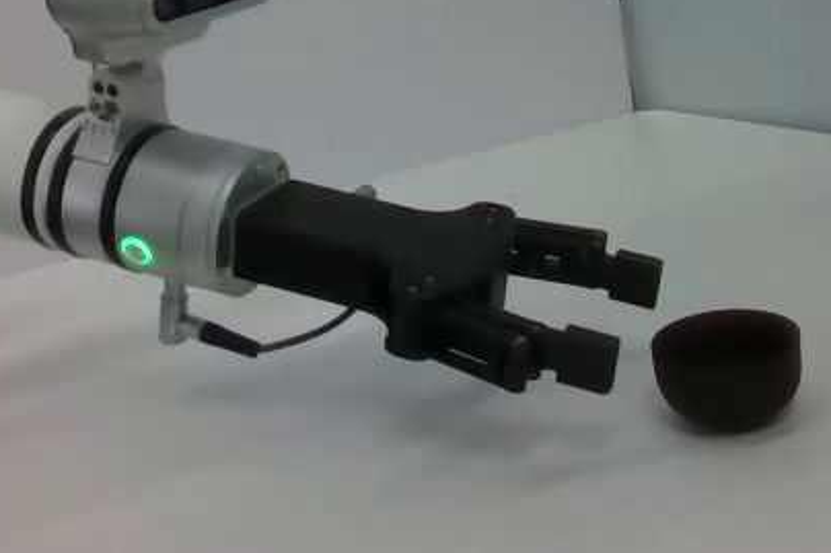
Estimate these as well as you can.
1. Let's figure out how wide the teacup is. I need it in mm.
49 mm
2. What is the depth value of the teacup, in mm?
424 mm
